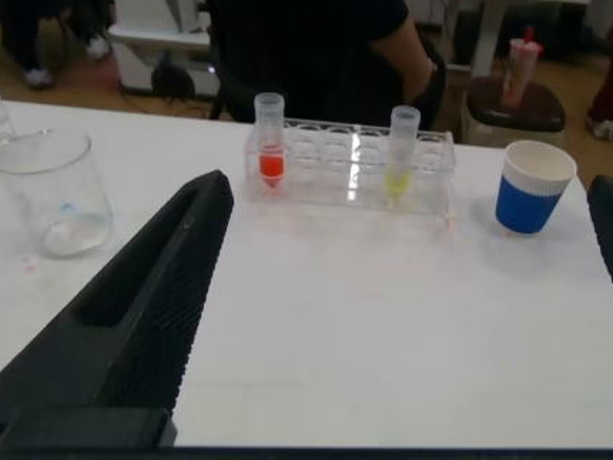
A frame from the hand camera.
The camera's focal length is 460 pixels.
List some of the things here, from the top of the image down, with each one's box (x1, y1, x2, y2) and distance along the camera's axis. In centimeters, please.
1. brown stool: [460, 78, 566, 148], 133.9 cm
2. plastic centrifuge tube: [254, 93, 285, 188], 48.0 cm
3. plastic centrifuge tube: [385, 105, 421, 199], 48.8 cm
4. clear test tube rack: [245, 120, 456, 218], 55.2 cm
5. blue paper cup: [496, 141, 577, 235], 47.4 cm

